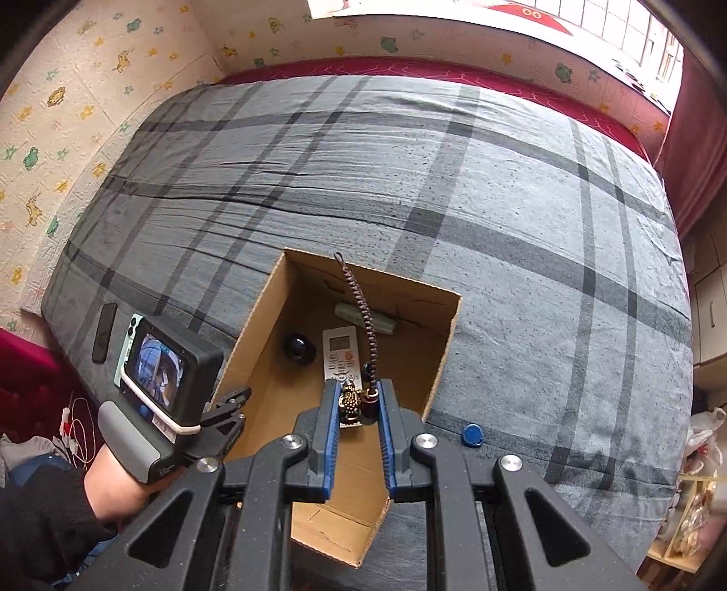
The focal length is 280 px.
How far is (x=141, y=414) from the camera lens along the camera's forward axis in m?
0.161

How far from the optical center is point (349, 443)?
1.114ft

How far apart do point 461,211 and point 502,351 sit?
24.4 cm

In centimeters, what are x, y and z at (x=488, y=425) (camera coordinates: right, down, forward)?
(17.1, 14.5, 32.0)

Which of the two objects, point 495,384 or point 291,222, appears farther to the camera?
point 291,222

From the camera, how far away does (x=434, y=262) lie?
409mm

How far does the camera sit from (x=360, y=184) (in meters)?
0.491

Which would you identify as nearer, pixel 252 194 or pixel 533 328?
pixel 533 328

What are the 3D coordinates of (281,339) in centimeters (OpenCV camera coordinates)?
(-11.0, 3.5, 38.7)

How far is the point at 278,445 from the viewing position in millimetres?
72

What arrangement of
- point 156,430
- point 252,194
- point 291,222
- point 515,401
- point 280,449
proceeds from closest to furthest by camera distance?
point 280,449 → point 156,430 → point 515,401 → point 291,222 → point 252,194

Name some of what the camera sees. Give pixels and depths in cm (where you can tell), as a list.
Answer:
- gold-beaded keychain [351, 405]: 11.7 cm
- blue cap [473, 435]: 31.5 cm
- white remote [342, 350]: 37.2 cm
- open cardboard box [440, 358]
- braided cord [361, 305]

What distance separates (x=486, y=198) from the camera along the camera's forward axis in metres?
0.437

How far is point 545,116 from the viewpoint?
47.8cm

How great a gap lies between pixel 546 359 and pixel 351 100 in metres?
0.750

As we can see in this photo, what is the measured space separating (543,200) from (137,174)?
122.1 cm

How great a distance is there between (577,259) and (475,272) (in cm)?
20.9

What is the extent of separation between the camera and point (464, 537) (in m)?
0.040
